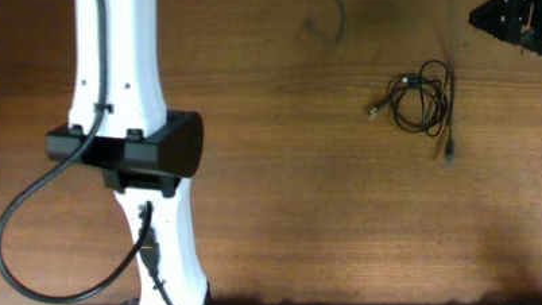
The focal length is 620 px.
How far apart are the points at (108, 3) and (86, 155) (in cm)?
15.1
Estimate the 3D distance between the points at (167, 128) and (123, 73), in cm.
6.9
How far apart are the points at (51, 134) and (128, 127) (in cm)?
6.3
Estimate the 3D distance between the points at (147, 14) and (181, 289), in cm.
32.0
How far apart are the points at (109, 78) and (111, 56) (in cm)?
1.8
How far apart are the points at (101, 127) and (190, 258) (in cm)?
24.9
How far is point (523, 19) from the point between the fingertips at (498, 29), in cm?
10.2
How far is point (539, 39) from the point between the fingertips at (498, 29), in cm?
10.8
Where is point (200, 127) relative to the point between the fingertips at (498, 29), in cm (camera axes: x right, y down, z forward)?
-31.9, 10.3, -13.6
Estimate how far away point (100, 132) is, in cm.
48.3
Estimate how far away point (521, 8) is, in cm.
62.3
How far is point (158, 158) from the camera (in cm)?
48.3
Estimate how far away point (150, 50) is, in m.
0.503
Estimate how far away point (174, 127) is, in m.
0.522
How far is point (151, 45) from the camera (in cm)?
50.5
